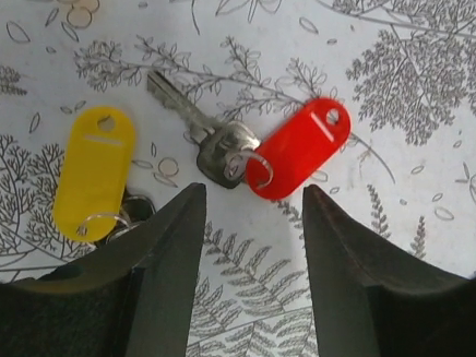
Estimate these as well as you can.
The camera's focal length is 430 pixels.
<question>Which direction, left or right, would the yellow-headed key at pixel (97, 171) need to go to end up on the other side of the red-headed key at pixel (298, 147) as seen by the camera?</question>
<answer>right</answer>
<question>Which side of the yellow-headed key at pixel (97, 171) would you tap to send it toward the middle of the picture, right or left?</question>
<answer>left</answer>
